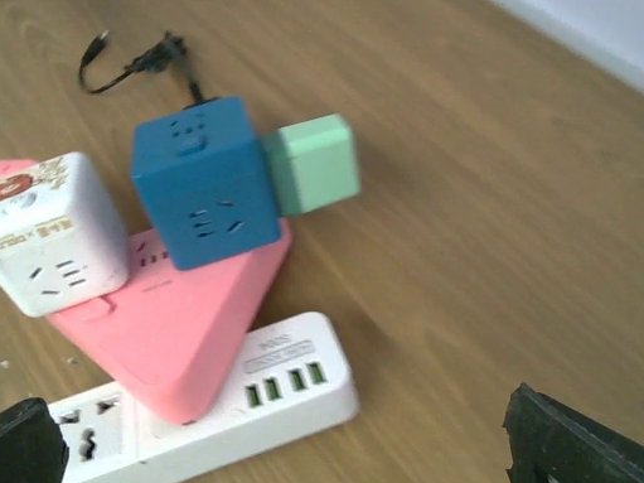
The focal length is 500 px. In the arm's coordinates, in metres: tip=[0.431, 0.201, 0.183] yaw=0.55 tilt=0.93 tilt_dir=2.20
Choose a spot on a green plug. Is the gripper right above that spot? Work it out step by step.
Green plug: pixel (310, 154)
Going straight down, the gripper lands at: (321, 471)
Gap right in the picture: about 0.004 m
Gap up in the picture: about 0.136 m
Picture right, in the arm's axes = (cos(yaw), sin(yaw)) = (cos(0.55), sin(0.55)) = (0.853, 0.523)
Picture up, in the arm's axes = (-sin(yaw), cos(yaw)) = (-0.523, 0.853)
Move = gap right * picture right + gap up * picture up = 0.004 * (0.853, 0.523) + 0.136 * (-0.523, 0.853) = (-0.068, 0.118) m
New position = tip + move = (0.431, 0.201) + (-0.068, 0.118) = (0.363, 0.319) m
Length of the move = sqrt((-0.068)^2 + 0.118^2) = 0.136 m
Lined up (within 0.02 m)? 0.136 >= 0.02, so no
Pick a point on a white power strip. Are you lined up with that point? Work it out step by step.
White power strip: pixel (287, 390)
Going straight down, the gripper lands at: (321, 471)
Gap right in the picture: about -0.012 m
Gap up in the picture: about 0.033 m
Picture right, in the arm's axes = (cos(yaw), sin(yaw)) = (cos(0.55), sin(0.55)) = (0.853, 0.523)
Picture up, in the arm's axes = (-sin(yaw), cos(yaw)) = (-0.523, 0.853)
Move = gap right * picture right + gap up * picture up = -0.012 * (0.853, 0.523) + 0.033 * (-0.523, 0.853) = (-0.027, 0.022) m
New position = tip + move = (0.431, 0.201) + (-0.027, 0.022) = (0.404, 0.223) m
Length of the move = sqrt((-0.027)^2 + 0.022^2) = 0.035 m
Lined up (within 0.02 m)? 0.035 >= 0.02, so no
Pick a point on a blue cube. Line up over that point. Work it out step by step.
Blue cube: pixel (198, 169)
Going straight down, the gripper lands at: (321, 471)
Gap right in the picture: about -0.045 m
Gap up in the picture: about 0.119 m
Picture right, in the arm's axes = (cos(yaw), sin(yaw)) = (cos(0.55), sin(0.55)) = (0.853, 0.523)
Picture up, in the arm's axes = (-sin(yaw), cos(yaw)) = (-0.523, 0.853)
Move = gap right * picture right + gap up * picture up = -0.045 * (0.853, 0.523) + 0.119 * (-0.523, 0.853) = (-0.101, 0.078) m
New position = tip + move = (0.431, 0.201) + (-0.101, 0.078) = (0.330, 0.279) m
Length of the move = sqrt((-0.101)^2 + 0.078^2) = 0.128 m
Lined up before the move (within 0.02 m)? 0.128 >= 0.02, so no
